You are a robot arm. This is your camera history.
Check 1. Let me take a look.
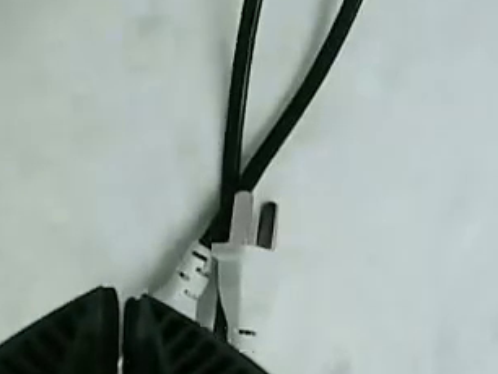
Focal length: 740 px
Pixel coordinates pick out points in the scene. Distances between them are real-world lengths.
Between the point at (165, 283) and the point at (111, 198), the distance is three centimetres.
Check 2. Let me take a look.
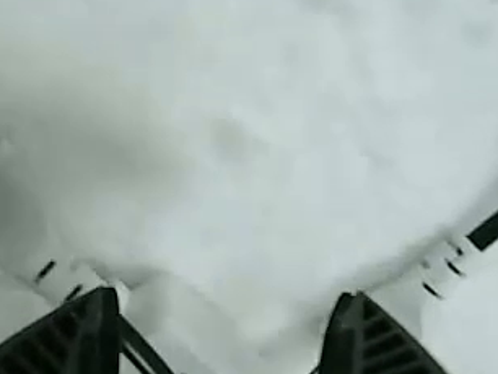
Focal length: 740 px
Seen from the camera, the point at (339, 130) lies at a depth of seventeen centimetres.
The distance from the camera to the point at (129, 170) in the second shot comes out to sixteen centimetres.
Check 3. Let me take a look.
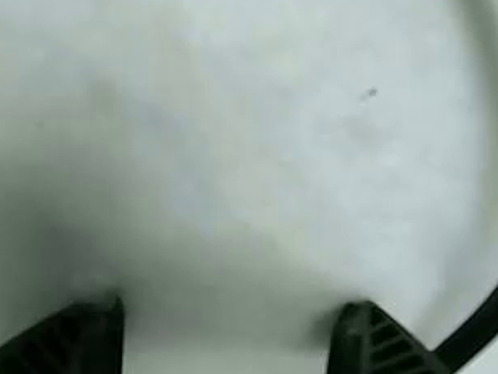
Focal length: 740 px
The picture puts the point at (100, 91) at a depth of ten centimetres.
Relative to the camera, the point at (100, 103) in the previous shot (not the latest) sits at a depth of fifteen centimetres.
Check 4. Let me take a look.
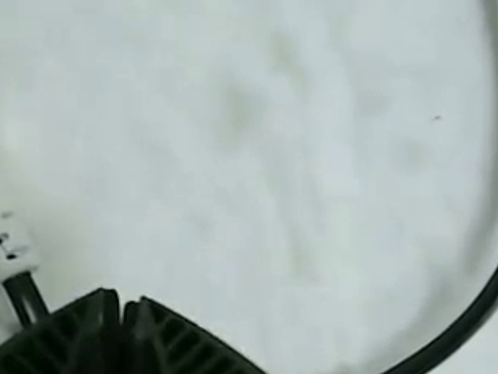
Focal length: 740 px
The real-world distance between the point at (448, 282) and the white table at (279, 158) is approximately four centimetres.
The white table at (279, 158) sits sixteen centimetres from the camera.
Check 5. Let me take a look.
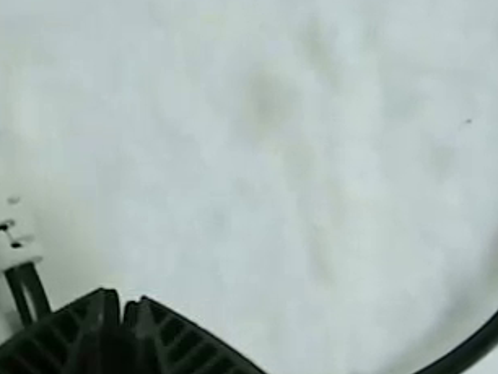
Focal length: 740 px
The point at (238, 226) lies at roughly fifteen centimetres from the camera.
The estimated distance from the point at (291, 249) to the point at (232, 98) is three centimetres.
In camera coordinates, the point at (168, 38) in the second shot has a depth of fifteen centimetres.
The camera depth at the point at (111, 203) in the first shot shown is twenty-two centimetres.
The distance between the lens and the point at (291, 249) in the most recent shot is sixteen centimetres.
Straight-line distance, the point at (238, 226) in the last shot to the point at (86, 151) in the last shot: three centimetres.
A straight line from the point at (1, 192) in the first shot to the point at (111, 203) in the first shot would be three centimetres long.
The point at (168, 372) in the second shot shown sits seventeen centimetres from the camera.
